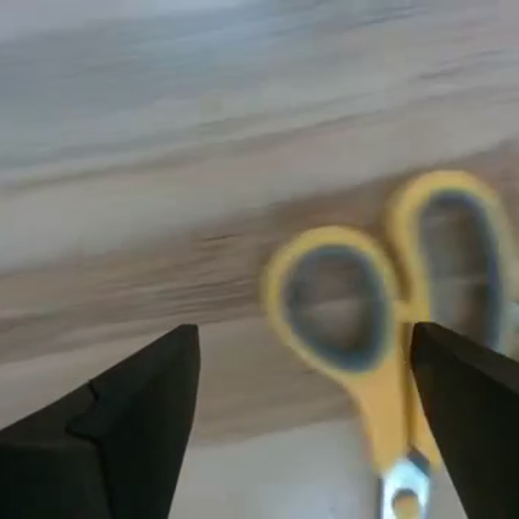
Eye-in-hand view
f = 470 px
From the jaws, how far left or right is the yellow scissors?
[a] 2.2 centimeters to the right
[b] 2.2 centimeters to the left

[a]

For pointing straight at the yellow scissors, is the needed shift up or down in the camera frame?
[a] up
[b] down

[b]

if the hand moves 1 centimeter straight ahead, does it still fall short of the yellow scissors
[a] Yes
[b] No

[a]

